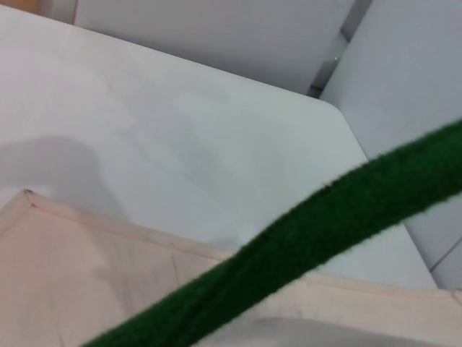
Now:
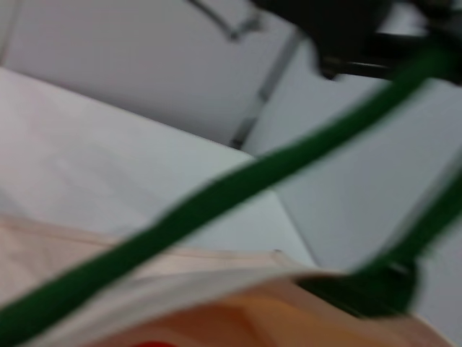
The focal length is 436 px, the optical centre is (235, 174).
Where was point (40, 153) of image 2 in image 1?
[115, 118]
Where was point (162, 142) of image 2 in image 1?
[236, 96]
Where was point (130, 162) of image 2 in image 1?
[204, 121]
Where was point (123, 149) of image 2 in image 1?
[197, 107]
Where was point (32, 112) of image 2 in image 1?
[105, 73]
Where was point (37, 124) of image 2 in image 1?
[111, 86]
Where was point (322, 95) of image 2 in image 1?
[417, 32]
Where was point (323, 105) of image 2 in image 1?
[418, 45]
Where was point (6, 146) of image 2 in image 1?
[83, 113]
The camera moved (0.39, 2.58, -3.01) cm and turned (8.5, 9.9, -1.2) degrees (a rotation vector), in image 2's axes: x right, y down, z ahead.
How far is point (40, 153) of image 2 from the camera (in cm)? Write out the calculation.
Match in image 1: (115, 118)
Lens distortion: small
Corrected for the turn = (115, 118) rotated by (-8.5, -9.9, 1.2) degrees = (31, 178)
Shift in y = 178 − 153 = 25 px
Pixels from centre = 178 − 174 = 4 px
Depth = (focal length × move down − pixels from centre × move ahead) / shift = (436 × 2.58 − 4 × (-3.01)) / 25 = (1124.88 − (-12.04)) / 25 = 1136.92 / 25 = 45.5 cm
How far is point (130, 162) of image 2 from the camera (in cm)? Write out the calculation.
Match in image 1: (204, 121)
Lens distortion: small
Corrected for the turn = (204, 121) rotated by (-8.5, -9.9, 1.2) degrees = (127, 184)
Shift in y = 184 − 162 = 22 px
Pixels from centre = 184 − 174 = 10 px
Depth = (focal length × move down − pixels from centre × move ahead) / shift = (436 × 2.58 − 10 × (-3.01)) / 22 = (1124.88 − (-30.1)) / 22 = 1154.98 / 22 = 52.5 cm
